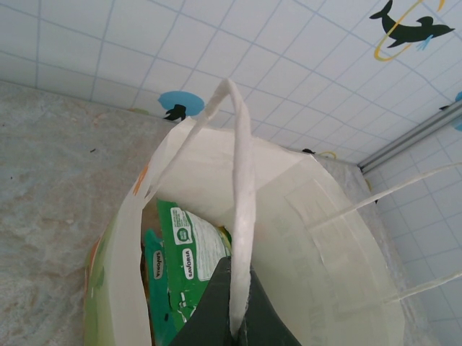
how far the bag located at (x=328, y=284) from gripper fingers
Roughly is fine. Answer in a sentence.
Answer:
The distance from the fingertips to the bag located at (x=328, y=284) is 18 cm.
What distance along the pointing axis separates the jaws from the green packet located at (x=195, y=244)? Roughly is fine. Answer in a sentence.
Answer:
The gripper's remaining advance to be level with the green packet located at (x=195, y=244) is 10 cm.
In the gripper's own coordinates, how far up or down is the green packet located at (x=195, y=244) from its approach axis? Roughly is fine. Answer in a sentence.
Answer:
The TCP, moving up or down in the gripper's own frame to center on the green packet located at (x=195, y=244), needs to go 8 cm down.
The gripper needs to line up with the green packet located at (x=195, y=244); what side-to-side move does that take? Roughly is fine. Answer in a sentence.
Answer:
Measured left/right from the fingertips, the green packet located at (x=195, y=244) sits 3 cm left.
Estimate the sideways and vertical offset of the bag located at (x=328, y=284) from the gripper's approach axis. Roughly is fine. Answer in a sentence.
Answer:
In the gripper's frame, pointing the fingers straight at the bag located at (x=328, y=284) calls for a shift of 8 cm right and 12 cm down.
